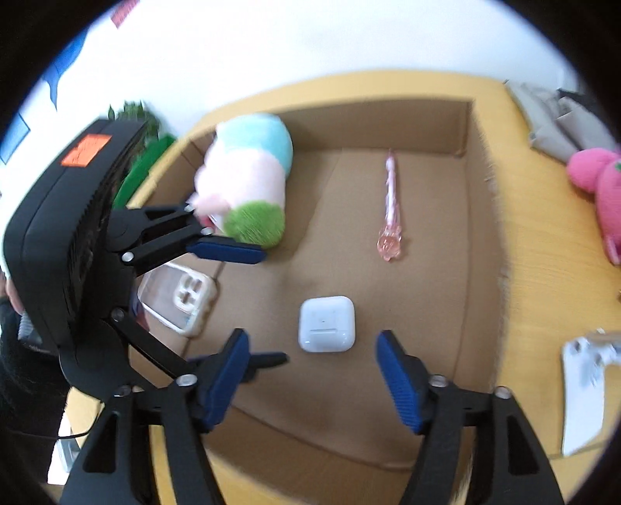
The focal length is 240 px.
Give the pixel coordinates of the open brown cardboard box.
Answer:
(481,218)

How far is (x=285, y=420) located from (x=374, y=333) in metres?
0.105

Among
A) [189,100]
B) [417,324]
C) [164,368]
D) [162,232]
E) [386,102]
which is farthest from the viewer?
[189,100]

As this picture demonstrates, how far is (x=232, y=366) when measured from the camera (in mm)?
97

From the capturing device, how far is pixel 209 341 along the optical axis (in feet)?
0.765

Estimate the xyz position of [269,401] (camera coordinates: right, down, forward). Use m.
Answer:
(-0.036, 0.115, 0.182)

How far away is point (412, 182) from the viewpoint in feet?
0.810

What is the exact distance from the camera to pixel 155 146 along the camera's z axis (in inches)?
36.40

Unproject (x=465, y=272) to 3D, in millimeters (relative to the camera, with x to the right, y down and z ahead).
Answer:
(137, 4, 180)

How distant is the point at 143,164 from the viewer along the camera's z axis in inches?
35.28

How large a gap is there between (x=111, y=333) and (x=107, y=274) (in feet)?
0.110

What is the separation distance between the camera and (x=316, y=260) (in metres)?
0.237

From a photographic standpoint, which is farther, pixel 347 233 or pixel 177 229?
pixel 347 233

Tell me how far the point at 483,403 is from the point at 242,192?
23.2 cm

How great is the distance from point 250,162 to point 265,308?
14.5 centimetres

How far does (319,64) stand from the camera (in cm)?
53.7

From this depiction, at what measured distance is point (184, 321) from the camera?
0.801 feet

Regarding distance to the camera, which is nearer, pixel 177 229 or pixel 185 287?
pixel 177 229
